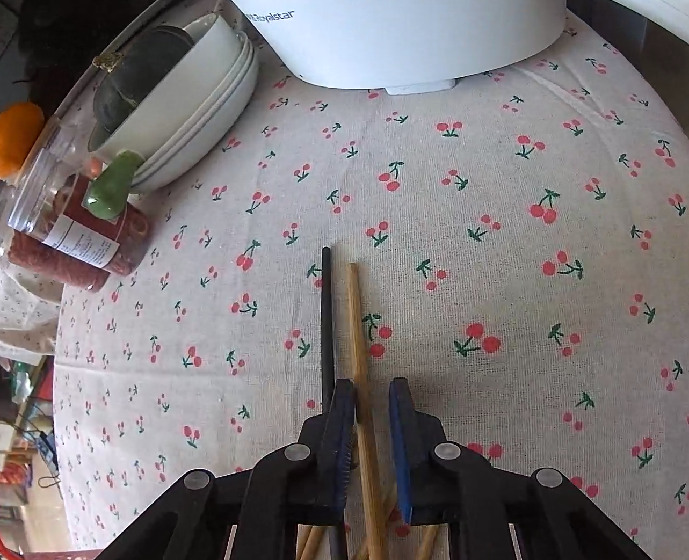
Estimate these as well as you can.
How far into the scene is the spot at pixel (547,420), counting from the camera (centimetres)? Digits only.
9.5
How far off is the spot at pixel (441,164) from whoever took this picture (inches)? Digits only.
5.8
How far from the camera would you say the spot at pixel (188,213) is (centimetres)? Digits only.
21.5
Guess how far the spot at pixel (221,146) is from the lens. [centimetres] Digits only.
22.8
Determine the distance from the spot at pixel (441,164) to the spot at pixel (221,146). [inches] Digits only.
6.6
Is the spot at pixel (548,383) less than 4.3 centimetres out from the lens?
No.
